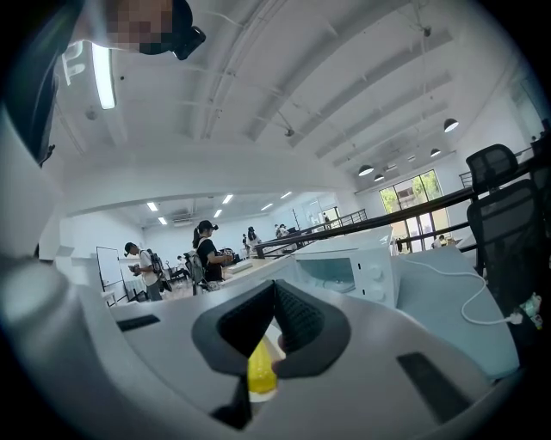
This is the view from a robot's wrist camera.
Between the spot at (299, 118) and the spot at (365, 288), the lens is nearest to the spot at (365, 288).
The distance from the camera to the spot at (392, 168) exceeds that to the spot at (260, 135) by 166cm.
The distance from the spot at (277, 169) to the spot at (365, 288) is 361cm.
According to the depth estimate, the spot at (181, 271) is 487cm from the camera.
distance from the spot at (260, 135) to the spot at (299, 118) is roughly 114cm
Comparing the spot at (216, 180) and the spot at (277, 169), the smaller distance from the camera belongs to the spot at (216, 180).
